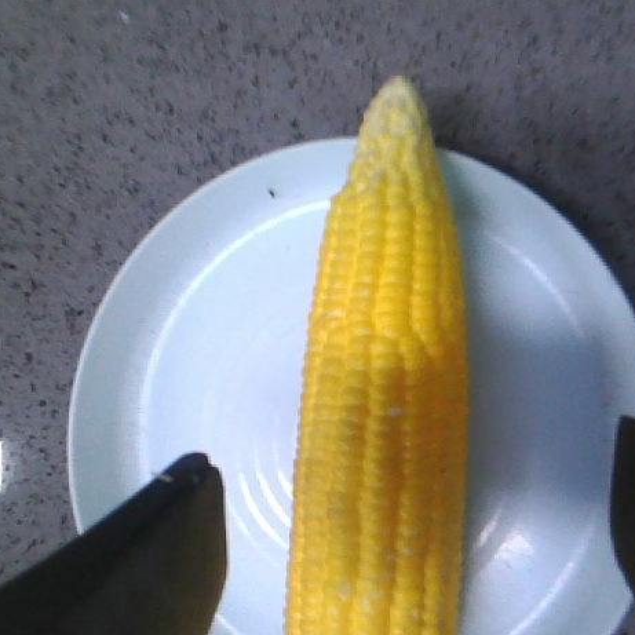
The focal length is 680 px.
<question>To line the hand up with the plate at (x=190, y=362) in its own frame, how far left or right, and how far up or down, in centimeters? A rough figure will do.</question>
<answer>8 cm left, then 3 cm down</answer>
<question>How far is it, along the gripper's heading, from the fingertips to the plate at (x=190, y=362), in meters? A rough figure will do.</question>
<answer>0.11 m</answer>
